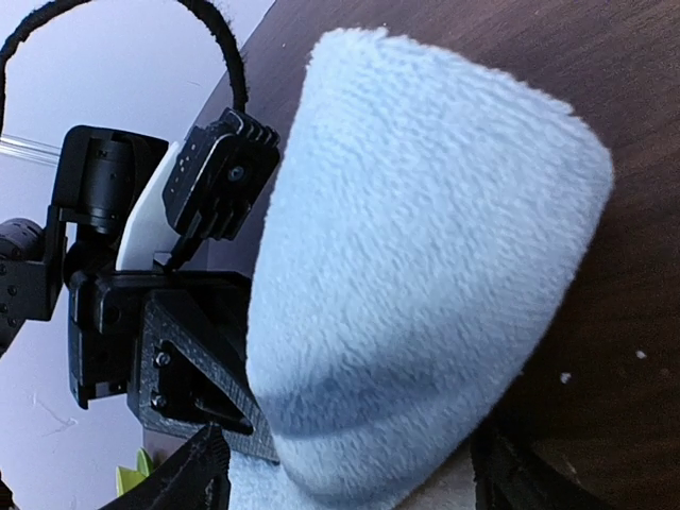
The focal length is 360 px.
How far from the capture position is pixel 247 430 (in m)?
0.118

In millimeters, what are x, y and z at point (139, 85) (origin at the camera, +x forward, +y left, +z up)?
(463, 325, 264)

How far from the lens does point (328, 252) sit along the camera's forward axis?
72 millimetres

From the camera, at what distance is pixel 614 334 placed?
0.071 metres

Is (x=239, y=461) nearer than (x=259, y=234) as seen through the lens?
Yes

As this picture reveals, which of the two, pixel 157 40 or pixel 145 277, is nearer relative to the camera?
pixel 145 277

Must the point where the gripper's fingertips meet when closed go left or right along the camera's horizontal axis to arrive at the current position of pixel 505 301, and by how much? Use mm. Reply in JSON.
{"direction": "right", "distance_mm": 28}

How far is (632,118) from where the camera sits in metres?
0.073

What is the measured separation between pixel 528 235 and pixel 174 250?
0.481 ft

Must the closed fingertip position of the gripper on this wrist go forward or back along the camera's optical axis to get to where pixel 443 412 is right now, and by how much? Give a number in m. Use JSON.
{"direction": "back", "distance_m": 0.018}

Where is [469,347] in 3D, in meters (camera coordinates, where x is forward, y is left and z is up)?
(0.066, -0.024, -0.019)

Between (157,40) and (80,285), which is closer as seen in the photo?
(80,285)

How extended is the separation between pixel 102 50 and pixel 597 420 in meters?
0.623

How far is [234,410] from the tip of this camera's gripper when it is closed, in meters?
0.062

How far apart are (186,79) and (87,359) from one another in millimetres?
486

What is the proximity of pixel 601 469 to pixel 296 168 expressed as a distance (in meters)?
0.105

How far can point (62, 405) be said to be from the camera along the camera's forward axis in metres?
0.466

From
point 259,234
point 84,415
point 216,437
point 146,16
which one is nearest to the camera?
point 216,437

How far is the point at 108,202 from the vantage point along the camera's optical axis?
176 millimetres

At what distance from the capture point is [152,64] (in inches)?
16.94

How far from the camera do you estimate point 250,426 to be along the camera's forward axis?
11.9 cm

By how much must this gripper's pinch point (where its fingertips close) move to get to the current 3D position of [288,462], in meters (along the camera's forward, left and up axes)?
(0.004, 0.019, -0.009)

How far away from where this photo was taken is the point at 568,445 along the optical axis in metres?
0.073

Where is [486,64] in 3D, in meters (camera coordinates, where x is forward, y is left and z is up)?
(0.117, -0.054, 0.072)

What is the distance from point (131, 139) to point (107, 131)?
0.017 metres

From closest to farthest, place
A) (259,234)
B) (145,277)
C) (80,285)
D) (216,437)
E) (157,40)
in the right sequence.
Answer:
(216,437), (80,285), (145,277), (259,234), (157,40)

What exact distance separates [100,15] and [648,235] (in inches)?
22.58
